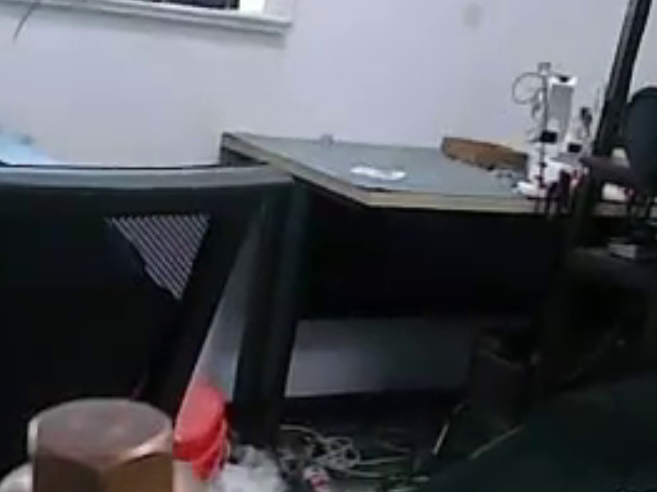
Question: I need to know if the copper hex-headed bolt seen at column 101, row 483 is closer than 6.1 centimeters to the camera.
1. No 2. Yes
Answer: 1

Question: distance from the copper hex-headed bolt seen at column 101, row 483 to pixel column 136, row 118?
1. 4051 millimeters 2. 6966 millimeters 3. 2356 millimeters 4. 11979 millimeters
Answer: 3

